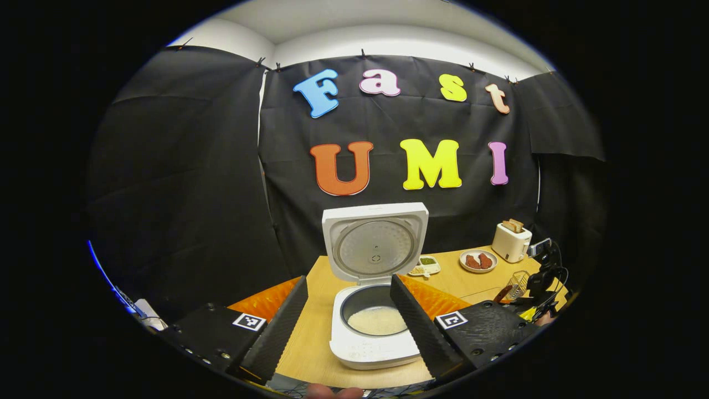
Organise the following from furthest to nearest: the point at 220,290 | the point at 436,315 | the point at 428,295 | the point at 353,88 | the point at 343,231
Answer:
1. the point at 353,88
2. the point at 220,290
3. the point at 343,231
4. the point at 428,295
5. the point at 436,315

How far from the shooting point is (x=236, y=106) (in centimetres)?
64.5

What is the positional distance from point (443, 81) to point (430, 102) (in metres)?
0.236

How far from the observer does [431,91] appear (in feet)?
2.566

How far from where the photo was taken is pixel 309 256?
0.999m

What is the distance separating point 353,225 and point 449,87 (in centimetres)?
111.2

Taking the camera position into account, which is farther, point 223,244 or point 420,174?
point 420,174

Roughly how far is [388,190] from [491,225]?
2.292 ft

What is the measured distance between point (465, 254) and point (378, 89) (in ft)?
3.579

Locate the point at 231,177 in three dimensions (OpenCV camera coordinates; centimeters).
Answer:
(-58.3, -12.9, 69.9)

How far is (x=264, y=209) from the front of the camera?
35.57 inches

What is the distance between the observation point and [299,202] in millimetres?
933

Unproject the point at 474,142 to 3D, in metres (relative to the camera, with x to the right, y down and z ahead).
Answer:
(0.709, -0.391, 0.797)

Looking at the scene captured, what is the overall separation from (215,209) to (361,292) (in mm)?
700

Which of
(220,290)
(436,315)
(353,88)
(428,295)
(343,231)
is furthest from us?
(353,88)

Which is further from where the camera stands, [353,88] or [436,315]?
[353,88]

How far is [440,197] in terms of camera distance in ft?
2.899

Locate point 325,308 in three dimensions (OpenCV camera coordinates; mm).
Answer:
(-91, 402, 477)

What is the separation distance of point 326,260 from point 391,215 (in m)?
0.572

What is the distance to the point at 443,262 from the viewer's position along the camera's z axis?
2.311ft

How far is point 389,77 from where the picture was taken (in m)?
0.778

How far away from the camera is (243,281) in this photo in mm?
692

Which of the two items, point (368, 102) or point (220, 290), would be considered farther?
point (368, 102)
